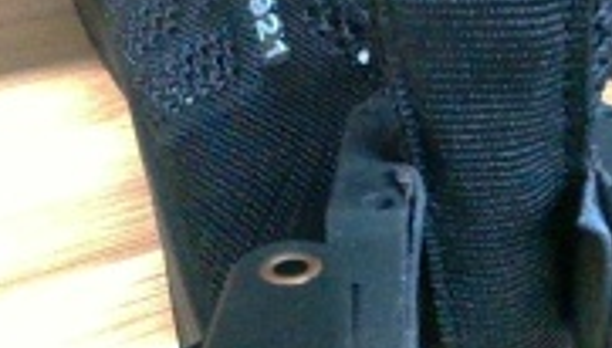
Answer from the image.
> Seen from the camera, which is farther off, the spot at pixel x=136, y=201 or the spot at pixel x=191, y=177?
The spot at pixel x=136, y=201
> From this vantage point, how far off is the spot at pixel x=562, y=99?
About 7.9 centimetres
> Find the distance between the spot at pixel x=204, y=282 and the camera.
About 12.4 centimetres
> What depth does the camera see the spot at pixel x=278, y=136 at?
About 12.3 centimetres
